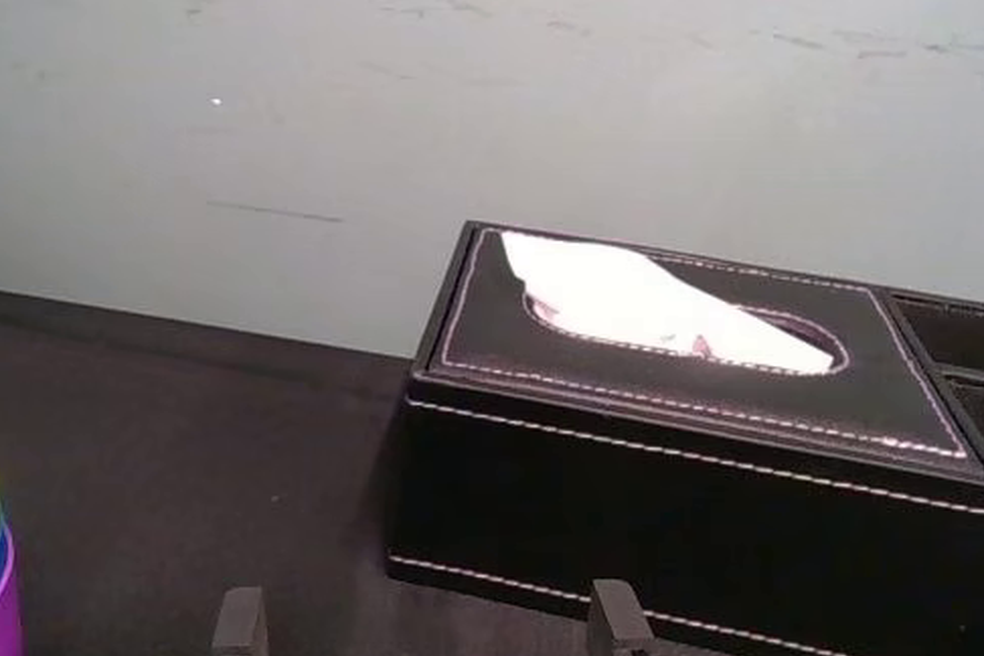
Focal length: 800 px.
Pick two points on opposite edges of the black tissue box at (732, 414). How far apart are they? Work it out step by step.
Real size ≈ 15.1 cm
Edge pixels: (688, 641), (762, 267)
Apparent size = sqrt((762 - 688)^2 + (641 - 267)^2) = 381 px
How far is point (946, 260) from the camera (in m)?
0.583
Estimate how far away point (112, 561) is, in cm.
30.2
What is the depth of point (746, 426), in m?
0.241
